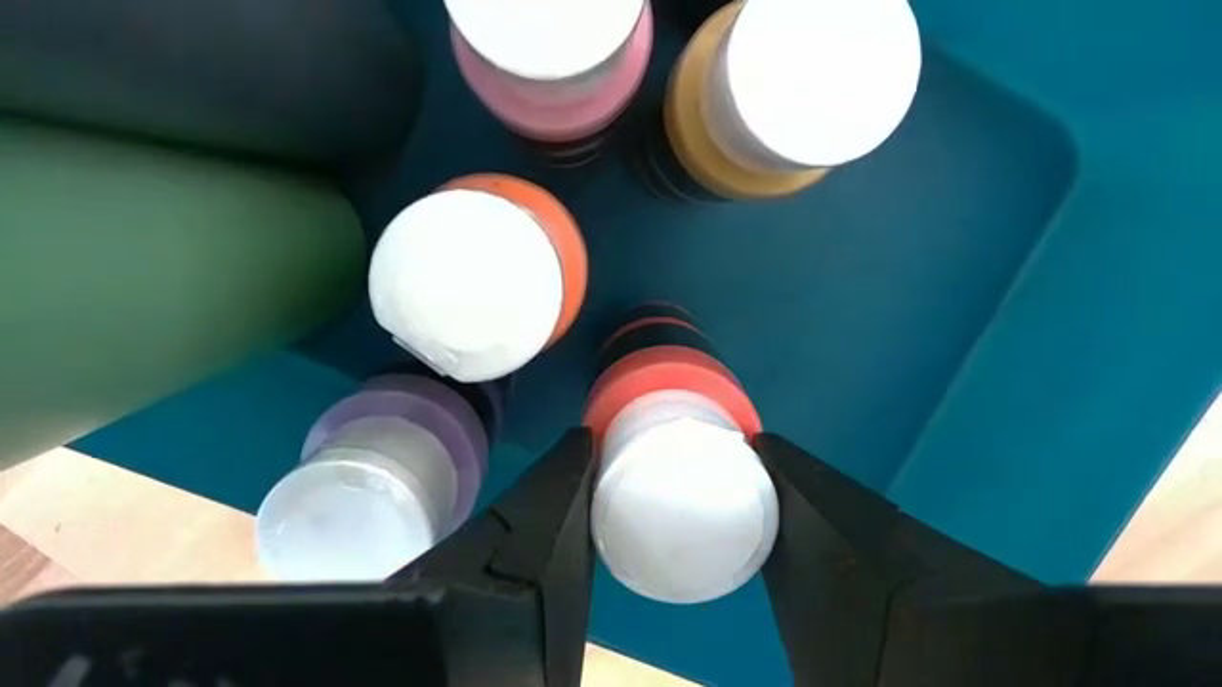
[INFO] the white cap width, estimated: 3 cm
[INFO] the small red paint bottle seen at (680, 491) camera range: 9 cm
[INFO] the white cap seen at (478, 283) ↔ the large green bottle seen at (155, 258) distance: 4 cm
